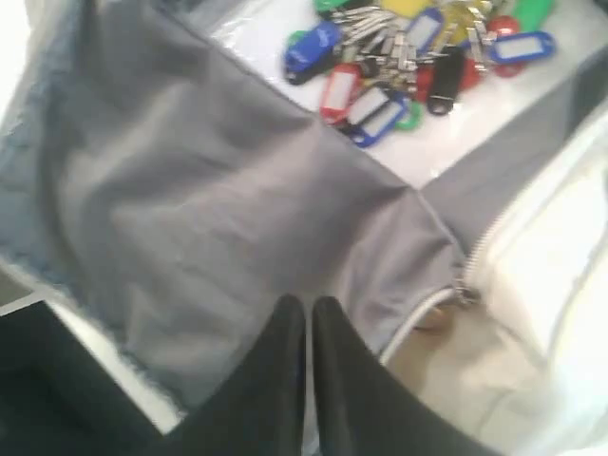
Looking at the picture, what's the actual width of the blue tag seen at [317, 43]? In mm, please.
about 23 mm

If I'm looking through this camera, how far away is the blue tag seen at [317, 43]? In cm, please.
about 34.8 cm

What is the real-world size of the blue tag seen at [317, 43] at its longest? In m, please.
about 0.050 m

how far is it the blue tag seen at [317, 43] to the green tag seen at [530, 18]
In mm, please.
about 151 mm

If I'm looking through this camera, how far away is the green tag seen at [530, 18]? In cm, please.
about 33.4 cm

